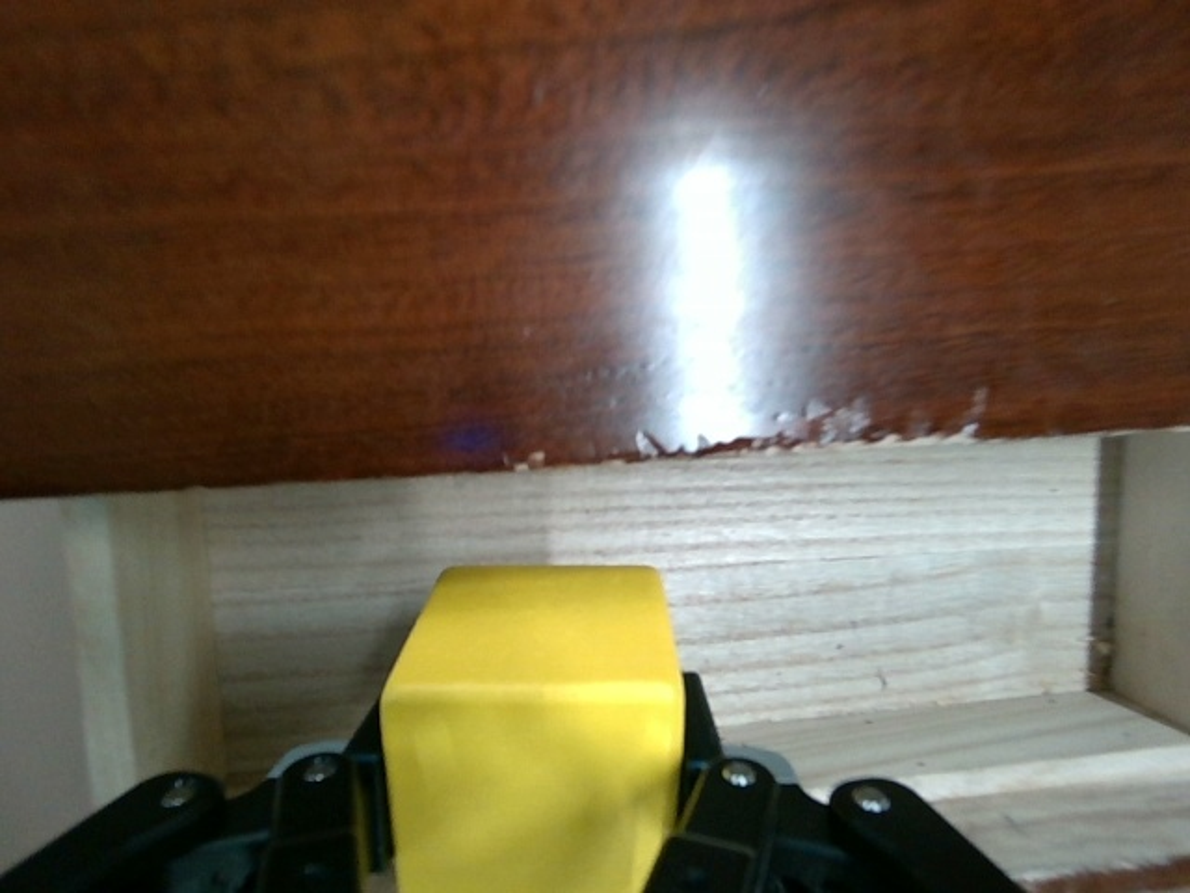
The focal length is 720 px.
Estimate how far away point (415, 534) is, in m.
0.223
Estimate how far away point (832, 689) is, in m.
0.247
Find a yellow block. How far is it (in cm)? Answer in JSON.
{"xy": [530, 711], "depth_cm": 11.5}
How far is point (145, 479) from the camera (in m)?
0.132
